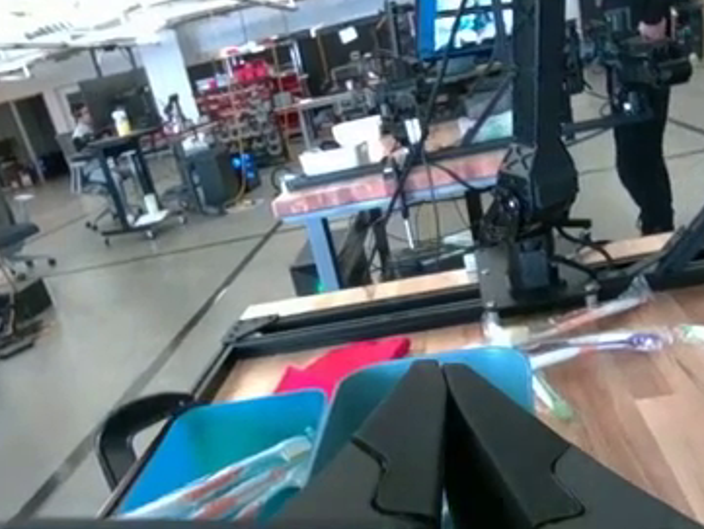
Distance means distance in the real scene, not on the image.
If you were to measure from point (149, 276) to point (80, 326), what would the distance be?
784 mm

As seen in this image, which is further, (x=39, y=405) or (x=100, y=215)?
(x=100, y=215)

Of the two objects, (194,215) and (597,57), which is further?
(194,215)

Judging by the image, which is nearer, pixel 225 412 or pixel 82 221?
pixel 225 412

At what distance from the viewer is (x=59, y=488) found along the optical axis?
2.259 meters

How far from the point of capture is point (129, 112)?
5218 millimetres

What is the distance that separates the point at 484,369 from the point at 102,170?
541.6 centimetres

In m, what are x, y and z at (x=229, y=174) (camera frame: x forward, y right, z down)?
(5.538, -1.050, -0.766)

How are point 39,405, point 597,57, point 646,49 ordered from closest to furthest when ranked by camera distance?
1. point 646,49
2. point 597,57
3. point 39,405

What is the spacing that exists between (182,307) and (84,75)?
251.2 cm

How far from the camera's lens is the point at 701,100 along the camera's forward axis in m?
5.225

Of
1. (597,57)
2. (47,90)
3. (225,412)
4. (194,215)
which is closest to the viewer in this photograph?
(225,412)

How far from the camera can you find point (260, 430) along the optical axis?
1.709ft

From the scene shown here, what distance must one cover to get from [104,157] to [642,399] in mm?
5393

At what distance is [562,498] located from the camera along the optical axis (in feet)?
0.198

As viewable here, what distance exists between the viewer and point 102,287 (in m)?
4.656

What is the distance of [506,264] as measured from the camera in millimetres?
779

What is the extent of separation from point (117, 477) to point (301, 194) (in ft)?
4.138

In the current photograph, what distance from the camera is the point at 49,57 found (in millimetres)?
5094

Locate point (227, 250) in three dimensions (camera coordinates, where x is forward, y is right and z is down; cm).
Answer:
(479.6, -92.8, -9.7)

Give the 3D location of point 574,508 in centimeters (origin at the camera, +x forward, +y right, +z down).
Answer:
(5.8, 2.1, 2.3)

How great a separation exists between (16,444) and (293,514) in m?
3.070

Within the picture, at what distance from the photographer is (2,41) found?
4783 mm
